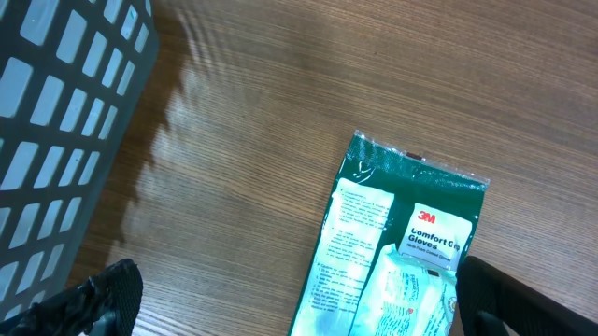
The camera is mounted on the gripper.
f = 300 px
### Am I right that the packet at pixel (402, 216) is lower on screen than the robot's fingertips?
no

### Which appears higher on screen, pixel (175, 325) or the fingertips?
the fingertips

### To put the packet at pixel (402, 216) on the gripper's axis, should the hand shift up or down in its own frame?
down

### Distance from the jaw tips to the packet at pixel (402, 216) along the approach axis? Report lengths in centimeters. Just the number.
15.5

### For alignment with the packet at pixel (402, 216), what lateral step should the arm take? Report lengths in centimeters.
right by 9.2

